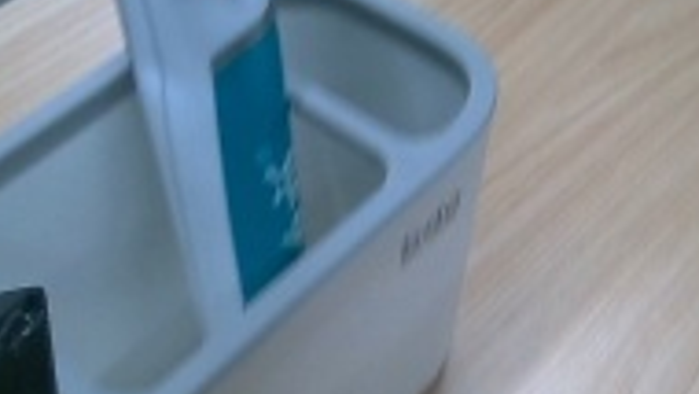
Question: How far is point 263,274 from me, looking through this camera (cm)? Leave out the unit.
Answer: 18.2

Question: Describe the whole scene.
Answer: A pale grey plastic holder with several compartments and rounded corners sits on a light wood-grain surface. A light grey and teal piece stands upright at the holder, and a dark object shows at the lower left edge. The picture is quite blurry.

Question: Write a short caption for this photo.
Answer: Divided plastic organizer on a wood-grain surface

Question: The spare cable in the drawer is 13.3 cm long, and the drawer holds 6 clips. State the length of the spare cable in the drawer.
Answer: The spare cable in the drawer is 13.3 cm long.

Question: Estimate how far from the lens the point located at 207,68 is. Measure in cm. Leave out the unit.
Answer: 16.2

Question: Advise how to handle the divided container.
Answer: Grip its rim gently, keeping it upright.

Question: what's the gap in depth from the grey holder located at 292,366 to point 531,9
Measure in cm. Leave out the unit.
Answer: 22.0

